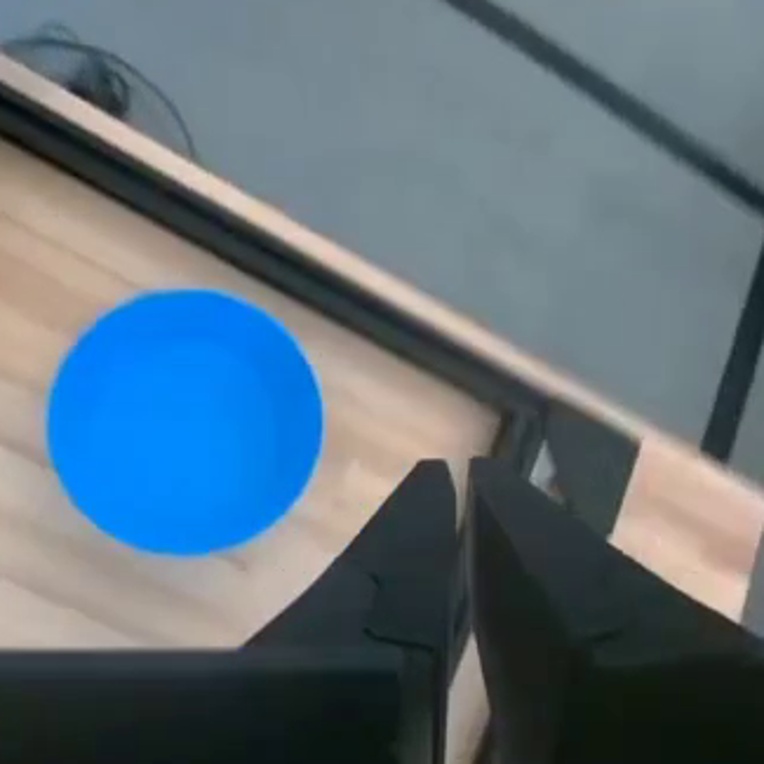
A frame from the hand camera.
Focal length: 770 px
Q: The blue bowl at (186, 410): left or right of the hand?
A: left
Q: depth from camera for the blue bowl
No need to be exact. Spell it out.
A: thirty-seven centimetres
